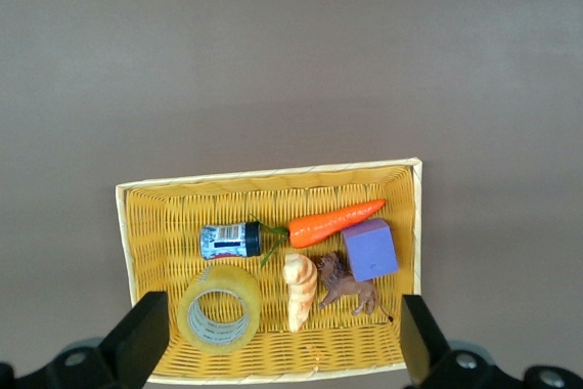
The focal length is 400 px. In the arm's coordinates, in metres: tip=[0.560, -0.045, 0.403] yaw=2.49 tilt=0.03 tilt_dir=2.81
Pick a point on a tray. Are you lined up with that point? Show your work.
Tray: at (272, 176)
Going straight down, the gripper lands at: (295, 177)
Gap right in the picture ~ -0.029 m
Gap up in the picture ~ 0.002 m
Picture right, in the arm's axes = (cos(yaw), sin(yaw)) = (cos(2.49), sin(2.49)) = (-0.795, 0.606)
Picture up, in the arm's axes = (-sin(yaw), cos(yaw)) = (-0.606, -0.795)
Move = gap right * picture right + gap up * picture up = -0.029 * (-0.795, 0.606) + 0.002 * (-0.606, -0.795) = (0.022, -0.019) m
Target = tip + move = (0.560, -0.045) + (0.022, -0.019) = (0.582, -0.064) m
Distance to move = sqrt(0.022**2 + (-0.019)**2) = 0.029 m
Lined up (within 0.02 m)? 0.029 >= 0.02, so no
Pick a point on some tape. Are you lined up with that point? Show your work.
Tape: at (220, 277)
Going straight down, the gripper lands at: (295, 177)
Gap right in the picture ~ -0.105 m
Gap up in the picture ~ -0.136 m
Picture right, in the arm's axes = (cos(yaw), sin(yaw)) = (cos(2.49), sin(2.49)) = (-0.795, 0.606)
Picture up, in the arm's axes = (-sin(yaw), cos(yaw)) = (-0.606, -0.795)
Move = gap right * picture right + gap up * picture up = -0.105 * (-0.795, 0.606) + (-0.136) * (-0.606, -0.795) = (0.166, 0.044) m
Target = tip + move = (0.560, -0.045) + (0.166, 0.044) = (0.726, -0.001) m
Distance to move = sqrt(0.166**2 + 0.044**2) = 0.172 m
Lined up (within 0.02 m)? 0.172 >= 0.02, so no
